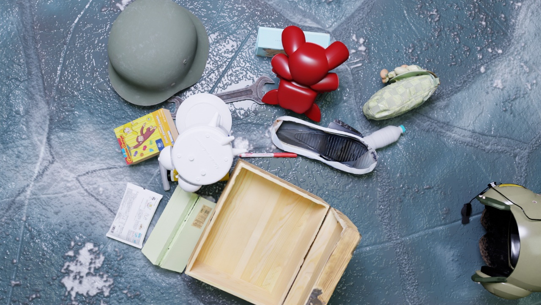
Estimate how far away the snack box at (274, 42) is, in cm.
94.0
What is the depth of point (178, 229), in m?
0.884
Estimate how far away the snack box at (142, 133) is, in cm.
90.3
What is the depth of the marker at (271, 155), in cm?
95.8
